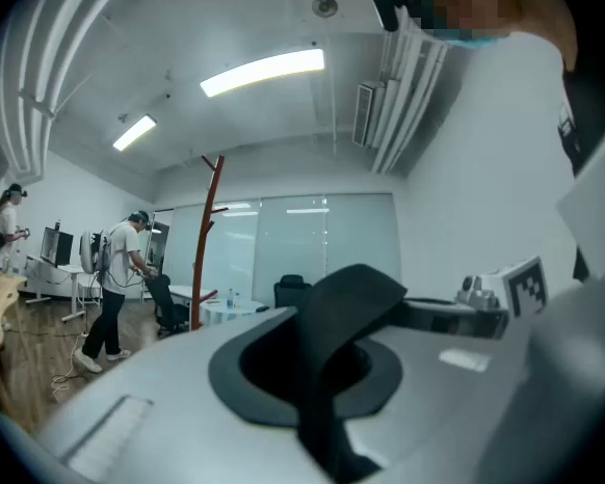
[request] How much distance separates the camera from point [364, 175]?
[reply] 8.2 feet
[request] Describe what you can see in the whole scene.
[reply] A fisheye view shows a room with white walls, exposed ceiling pipes, long lights and frosted glass panels. On the left, a person in a white top and dark trousers leans near an office chair, with another person at the edge of the view. A pale grey surface with a dark opening and a black strap fills the foreground.
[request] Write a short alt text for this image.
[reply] Wide-angle view of a white-walled room where people wearing headsets work, seen from just above a pale grey surface with a dark strap.
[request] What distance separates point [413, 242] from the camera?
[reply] 7.2 feet
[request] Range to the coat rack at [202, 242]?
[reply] 2.0 feet
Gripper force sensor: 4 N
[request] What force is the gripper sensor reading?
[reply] 4 N
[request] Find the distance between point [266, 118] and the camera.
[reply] 6.8 feet
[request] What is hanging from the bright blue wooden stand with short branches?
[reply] The stand with short branches is reddish-brown, not blue, and nothing appears to be hanging from it.
